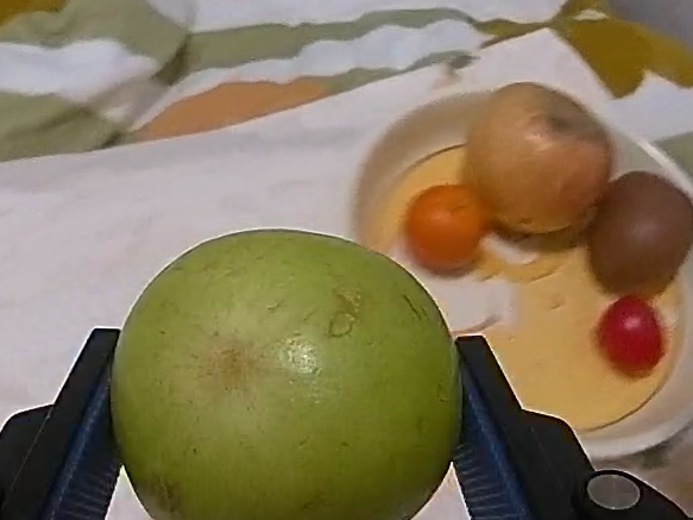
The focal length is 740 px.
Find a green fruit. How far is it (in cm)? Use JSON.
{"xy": [285, 387], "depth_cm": 8.1}
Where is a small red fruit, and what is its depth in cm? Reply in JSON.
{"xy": [629, 333], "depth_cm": 28.8}
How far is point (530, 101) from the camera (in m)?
0.315
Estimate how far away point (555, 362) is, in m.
0.300
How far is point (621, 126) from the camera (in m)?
0.364
